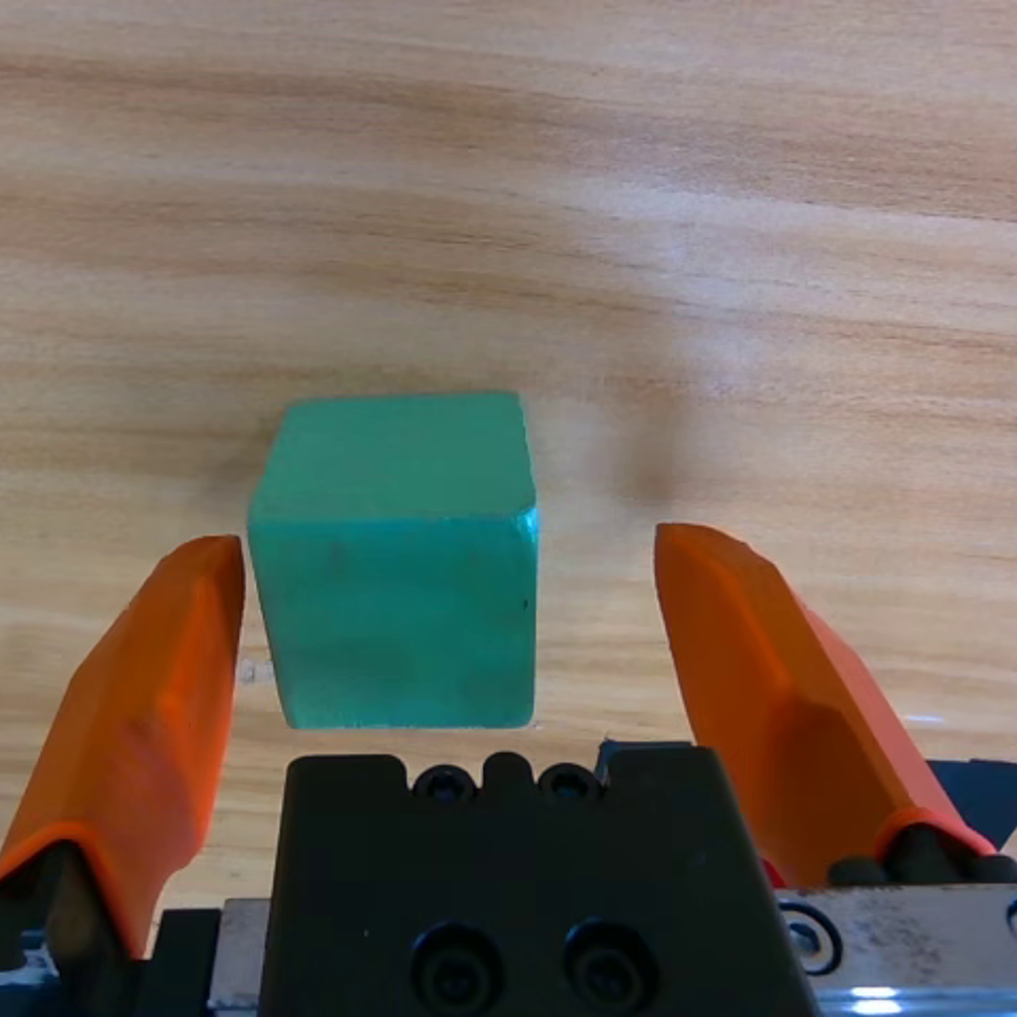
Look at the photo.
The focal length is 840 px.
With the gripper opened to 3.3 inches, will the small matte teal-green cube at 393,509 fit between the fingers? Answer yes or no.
Yes.
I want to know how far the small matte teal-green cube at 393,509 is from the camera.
Roughly 4.5 inches.
